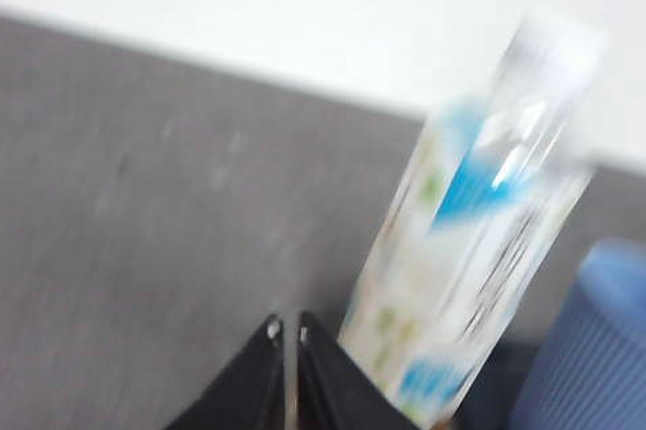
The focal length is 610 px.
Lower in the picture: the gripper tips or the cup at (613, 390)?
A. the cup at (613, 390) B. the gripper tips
A. the cup at (613, 390)
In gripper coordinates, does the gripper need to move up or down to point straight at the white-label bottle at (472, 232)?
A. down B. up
A. down
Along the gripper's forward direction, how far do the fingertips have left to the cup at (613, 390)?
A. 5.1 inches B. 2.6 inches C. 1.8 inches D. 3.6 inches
A. 5.1 inches
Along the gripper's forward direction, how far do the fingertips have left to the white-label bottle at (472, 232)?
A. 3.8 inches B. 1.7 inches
A. 3.8 inches
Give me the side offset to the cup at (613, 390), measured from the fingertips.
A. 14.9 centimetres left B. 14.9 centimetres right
B. 14.9 centimetres right
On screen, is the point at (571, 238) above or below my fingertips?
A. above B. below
A. above
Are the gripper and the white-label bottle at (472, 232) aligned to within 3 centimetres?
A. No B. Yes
A. No
